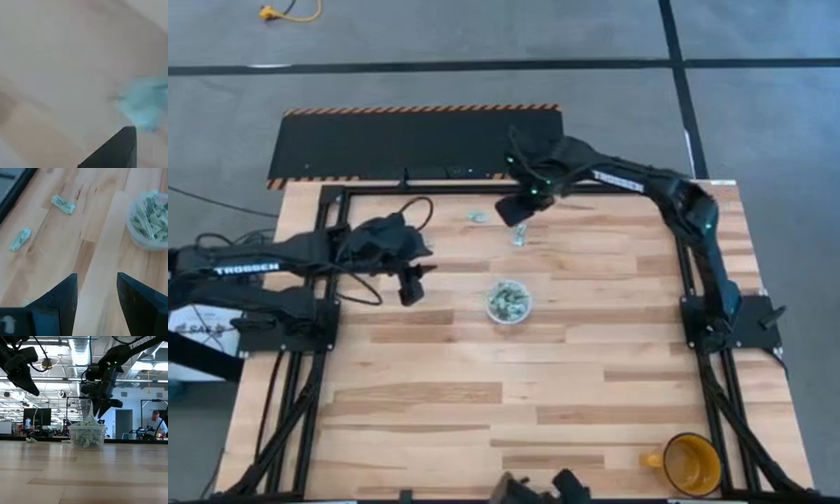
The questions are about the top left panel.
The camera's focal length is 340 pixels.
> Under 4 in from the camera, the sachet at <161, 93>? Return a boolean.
false
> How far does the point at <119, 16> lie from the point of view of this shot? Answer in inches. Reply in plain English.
From where the picture was taken, the point at <119, 16> is about 8.3 in away.
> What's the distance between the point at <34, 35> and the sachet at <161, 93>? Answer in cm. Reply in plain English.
The Euclidean distance from the point at <34, 35> to the sachet at <161, 93> measures 9.4 cm.
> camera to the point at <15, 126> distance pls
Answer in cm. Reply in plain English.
The distance between the lens and the point at <15, 126> is 24.5 cm.
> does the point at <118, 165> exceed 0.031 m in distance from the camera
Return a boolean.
true
